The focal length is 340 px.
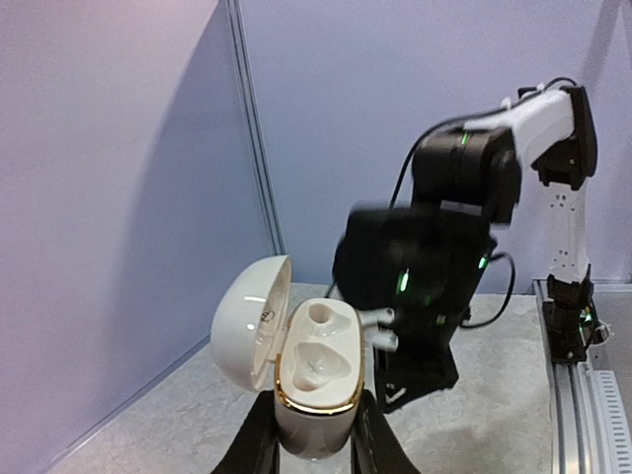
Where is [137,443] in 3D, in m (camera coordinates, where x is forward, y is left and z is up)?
(0.440, 0.299, -0.359)

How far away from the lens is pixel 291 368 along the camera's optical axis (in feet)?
0.253

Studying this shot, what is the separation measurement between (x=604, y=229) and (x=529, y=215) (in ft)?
0.665

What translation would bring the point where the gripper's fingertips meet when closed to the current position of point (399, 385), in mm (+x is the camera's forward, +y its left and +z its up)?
(158, -70, -73)

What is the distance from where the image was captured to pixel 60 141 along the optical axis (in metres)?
0.463

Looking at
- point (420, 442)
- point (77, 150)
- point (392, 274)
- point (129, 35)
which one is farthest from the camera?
point (129, 35)

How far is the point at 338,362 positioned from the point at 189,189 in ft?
2.423

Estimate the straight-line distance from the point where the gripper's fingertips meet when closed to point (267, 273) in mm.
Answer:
44

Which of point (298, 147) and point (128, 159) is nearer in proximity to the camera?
point (128, 159)

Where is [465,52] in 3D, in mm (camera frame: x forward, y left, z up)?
(619, -337, 399)

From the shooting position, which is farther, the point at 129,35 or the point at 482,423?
the point at 129,35

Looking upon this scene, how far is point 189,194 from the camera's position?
2.439ft

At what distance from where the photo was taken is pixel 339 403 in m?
0.069

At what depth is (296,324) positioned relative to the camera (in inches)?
3.47

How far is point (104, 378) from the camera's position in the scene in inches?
20.66

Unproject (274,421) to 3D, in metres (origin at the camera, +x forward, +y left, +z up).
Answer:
(0.080, 0.011, -0.051)

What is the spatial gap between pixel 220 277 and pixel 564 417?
79.3cm

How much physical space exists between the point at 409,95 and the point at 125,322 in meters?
0.790

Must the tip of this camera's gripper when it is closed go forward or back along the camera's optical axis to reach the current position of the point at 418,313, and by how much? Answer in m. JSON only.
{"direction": "forward", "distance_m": 0.160}

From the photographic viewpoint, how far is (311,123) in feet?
2.822

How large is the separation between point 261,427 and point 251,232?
35.15 inches

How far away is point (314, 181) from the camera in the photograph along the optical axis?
91.5 cm

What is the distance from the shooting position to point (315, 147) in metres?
0.878

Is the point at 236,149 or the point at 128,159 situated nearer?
the point at 128,159

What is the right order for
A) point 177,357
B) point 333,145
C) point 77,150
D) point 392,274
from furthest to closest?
point 333,145, point 177,357, point 77,150, point 392,274

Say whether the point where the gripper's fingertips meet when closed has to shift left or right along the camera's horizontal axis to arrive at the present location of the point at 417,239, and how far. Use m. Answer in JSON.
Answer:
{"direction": "right", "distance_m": 0.064}
